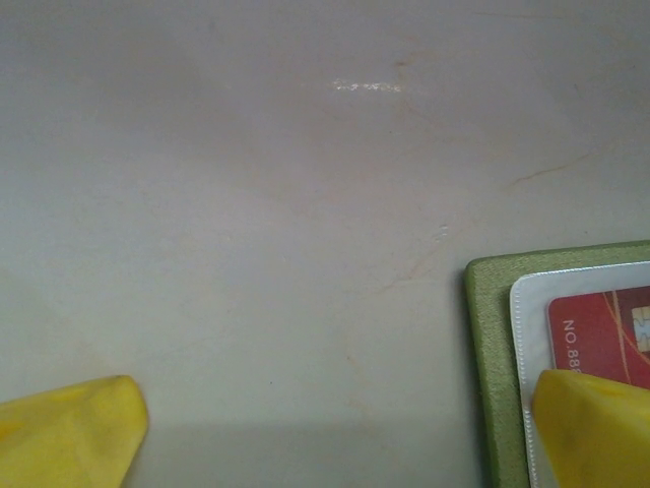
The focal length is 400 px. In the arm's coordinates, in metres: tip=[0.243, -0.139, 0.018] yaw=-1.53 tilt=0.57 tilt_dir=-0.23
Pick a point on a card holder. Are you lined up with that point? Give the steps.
Card holder: pixel (485, 336)
Going straight down, the gripper lands at: (328, 386)
Gap right in the picture ≈ 0.040 m
Gap up in the picture ≈ 0.012 m
Picture right, in the arm's axes = (cos(yaw), sin(yaw)) = (cos(-1.53), sin(-1.53)) = (0.041, -0.999)
Picture up, in the arm's axes = (-sin(yaw), cos(yaw)) = (0.999, 0.041)
Move = gap right × picture right + gap up × picture up = 0.040 × (0.041, -0.999) + 0.012 × (0.999, 0.041) = (0.014, -0.039) m
New position = tip + move = (0.243, -0.139) + (0.014, -0.039) = (0.257, -0.178) m
Distance to move = √(0.014² + (-0.039)²) = 0.041 m
Lined up (within 0.02 m)? 0.041 ≥ 0.02, so no
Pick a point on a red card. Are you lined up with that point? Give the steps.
Red card: pixel (599, 325)
Going straight down, the gripper lands at: (328, 386)
Gap right in the picture ≈ 0.070 m
Gap up in the picture ≈ 0.014 m
Picture right, in the arm's axes = (cos(yaw), sin(yaw)) = (cos(-1.53), sin(-1.53)) = (0.041, -0.999)
Picture up, in the arm's axes = (-sin(yaw), cos(yaw)) = (0.999, 0.041)
Move = gap right × picture right + gap up × picture up = 0.070 × (0.041, -0.999) + 0.014 × (0.999, 0.041) = (0.017, -0.069) m
New position = tip + move = (0.243, -0.139) + (0.017, -0.069) = (0.260, -0.208) m
Distance to move = √(0.017² + (-0.069)²) = 0.071 m
Lined up (within 0.02 m)? 0.071 ≥ 0.02, so no
